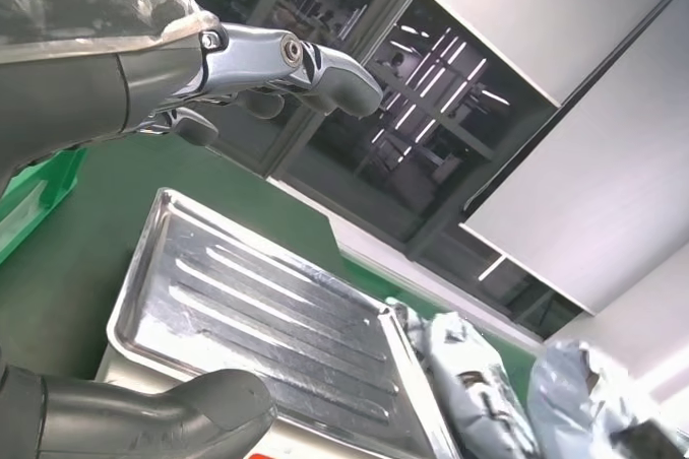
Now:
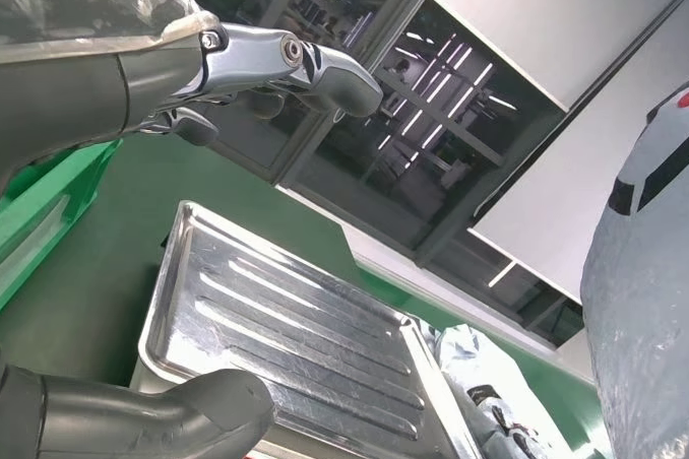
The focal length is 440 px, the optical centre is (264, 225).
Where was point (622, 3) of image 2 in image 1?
out of view
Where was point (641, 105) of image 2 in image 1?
[632, 101]
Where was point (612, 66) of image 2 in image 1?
[603, 62]
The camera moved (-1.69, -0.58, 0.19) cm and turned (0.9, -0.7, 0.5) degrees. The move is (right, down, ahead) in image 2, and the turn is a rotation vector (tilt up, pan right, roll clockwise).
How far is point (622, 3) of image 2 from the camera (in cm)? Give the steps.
Match in image 1: out of view, so can't triangulate
Depth ~ 251.5 cm
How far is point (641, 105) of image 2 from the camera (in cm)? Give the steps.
Match in image 1: (632, 101)
Lens distortion: small
With the camera's turn undone = (632, 101) rotated by (-0.9, 0.7, -0.5) degrees = (639, 104)
Shift in x = 639 - 641 = -2 px, too small to triangulate
Depth ~ 271.8 cm
